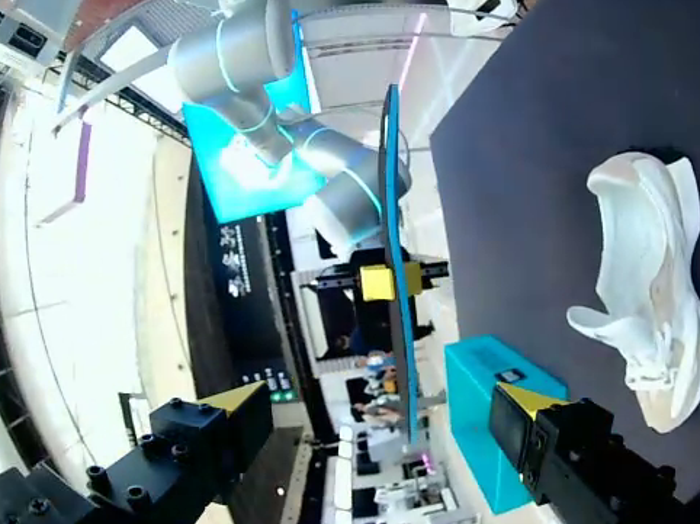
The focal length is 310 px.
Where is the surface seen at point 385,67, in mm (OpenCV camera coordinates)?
(415, -2651, 3559)

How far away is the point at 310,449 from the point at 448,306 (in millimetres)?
5398

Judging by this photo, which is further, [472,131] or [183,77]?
[472,131]

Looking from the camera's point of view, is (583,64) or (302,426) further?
(302,426)

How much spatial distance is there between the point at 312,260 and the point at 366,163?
6.214 meters

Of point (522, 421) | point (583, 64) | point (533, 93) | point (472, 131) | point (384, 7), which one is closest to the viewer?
point (522, 421)

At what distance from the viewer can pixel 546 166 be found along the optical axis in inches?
16.02

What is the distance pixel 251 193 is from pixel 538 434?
1.669m

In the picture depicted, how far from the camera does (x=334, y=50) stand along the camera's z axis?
305.7 centimetres

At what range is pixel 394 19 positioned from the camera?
2.583m

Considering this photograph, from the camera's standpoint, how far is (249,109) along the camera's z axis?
19.07 inches

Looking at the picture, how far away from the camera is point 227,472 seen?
0.230 ft

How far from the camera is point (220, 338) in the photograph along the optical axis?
21.370 feet

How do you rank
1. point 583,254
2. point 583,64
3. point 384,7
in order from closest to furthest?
point 583,64 < point 583,254 < point 384,7

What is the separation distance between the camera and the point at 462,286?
3.098 ft

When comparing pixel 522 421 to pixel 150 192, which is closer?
pixel 522 421

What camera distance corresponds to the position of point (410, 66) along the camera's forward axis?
11.299 feet

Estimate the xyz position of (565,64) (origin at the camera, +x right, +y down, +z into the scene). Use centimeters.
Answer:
(29.2, -28.6, 28.5)

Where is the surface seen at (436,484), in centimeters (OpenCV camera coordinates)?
(162.4, 448.5, 483.0)

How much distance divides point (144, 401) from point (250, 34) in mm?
6501

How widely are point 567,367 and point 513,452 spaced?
48.4 centimetres

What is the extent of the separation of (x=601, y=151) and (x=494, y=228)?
1.275 feet

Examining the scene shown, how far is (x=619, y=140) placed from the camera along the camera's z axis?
23.6cm
